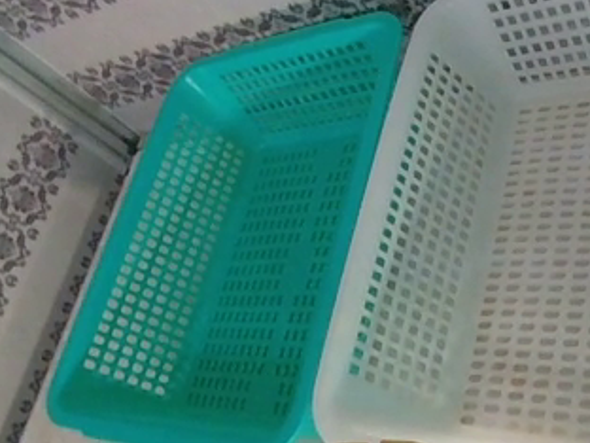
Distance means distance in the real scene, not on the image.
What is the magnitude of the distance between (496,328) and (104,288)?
1.076ft

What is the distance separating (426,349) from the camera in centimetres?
50.0

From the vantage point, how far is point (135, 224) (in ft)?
2.193

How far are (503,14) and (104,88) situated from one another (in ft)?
1.700

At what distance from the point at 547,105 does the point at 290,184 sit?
25.3cm

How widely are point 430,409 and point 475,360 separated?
47 millimetres

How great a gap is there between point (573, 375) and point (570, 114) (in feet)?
0.670

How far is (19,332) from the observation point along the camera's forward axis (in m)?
0.871

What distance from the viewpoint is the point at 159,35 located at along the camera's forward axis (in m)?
0.769

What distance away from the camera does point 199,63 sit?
714 mm

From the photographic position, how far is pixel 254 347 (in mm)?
640

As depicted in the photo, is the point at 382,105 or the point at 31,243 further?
the point at 31,243

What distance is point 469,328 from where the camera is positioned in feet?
1.693

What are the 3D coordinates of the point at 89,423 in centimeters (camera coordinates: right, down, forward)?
(-14.9, 14.7, 56.3)

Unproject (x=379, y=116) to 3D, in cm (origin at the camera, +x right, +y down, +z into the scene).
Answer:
(6.1, -7.5, 53.2)

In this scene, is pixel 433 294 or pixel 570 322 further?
pixel 433 294

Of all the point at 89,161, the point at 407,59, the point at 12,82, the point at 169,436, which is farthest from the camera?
the point at 89,161

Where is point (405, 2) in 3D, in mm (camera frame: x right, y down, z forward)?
(96, -189, 634)

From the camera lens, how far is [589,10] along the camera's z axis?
1.651ft

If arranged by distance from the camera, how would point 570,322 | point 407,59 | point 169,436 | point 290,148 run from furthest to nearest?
point 290,148
point 407,59
point 169,436
point 570,322

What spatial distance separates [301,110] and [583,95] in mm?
264

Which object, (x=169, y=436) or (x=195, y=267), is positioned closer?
(x=169, y=436)

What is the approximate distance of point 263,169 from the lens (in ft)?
2.437
